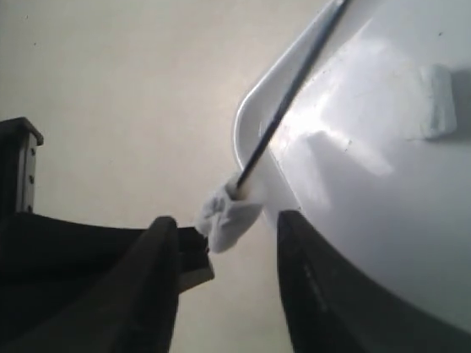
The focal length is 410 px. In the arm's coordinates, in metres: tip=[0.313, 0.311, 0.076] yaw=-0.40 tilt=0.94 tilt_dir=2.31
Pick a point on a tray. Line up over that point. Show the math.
Tray: pixel (394, 202)
Going straight down, the gripper lands at: (392, 212)
Offset right in the picture: about 0.001 m
Offset up in the picture: about 0.005 m
Picture right, in the arm's axes = (cos(yaw), sin(yaw)) = (cos(-0.40), sin(-0.40)) = (0.921, -0.389)
Picture up, in the arm's axes = (-sin(yaw), cos(yaw)) = (0.389, 0.921)
Move = offset right * picture right + offset up * picture up = 0.001 * (0.921, -0.389) + 0.005 * (0.389, 0.921) = (0.003, 0.004) m
Goal = tip + move = (0.313, 0.311) + (0.003, 0.004) = (0.316, 0.315) m
Length of the move = sqrt(0.003^2 + 0.004^2) = 0.005 m
Lined up already (within 0.02 m)? 0.005 < 0.02, so yes
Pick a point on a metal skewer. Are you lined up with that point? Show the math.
Metal skewer: pixel (299, 77)
Going straight down, the gripper lands at: (392, 212)
Offset right in the picture: about -0.052 m
Offset up in the picture: about 0.062 m
Picture right, in the arm's axes = (cos(yaw), sin(yaw)) = (cos(-0.40), sin(-0.40)) = (0.921, -0.389)
Picture up, in the arm's axes = (-sin(yaw), cos(yaw)) = (0.389, 0.921)
Move = offset right * picture right + offset up * picture up = -0.052 * (0.921, -0.389) + 0.062 * (0.389, 0.921) = (-0.024, 0.077) m
Goal = tip + move = (0.313, 0.311) + (-0.024, 0.077) = (0.289, 0.388) m
Length of the move = sqrt((-0.024)^2 + 0.077^2) = 0.081 m
Lined up (within 0.02 m)? 0.081 >= 0.02, so no
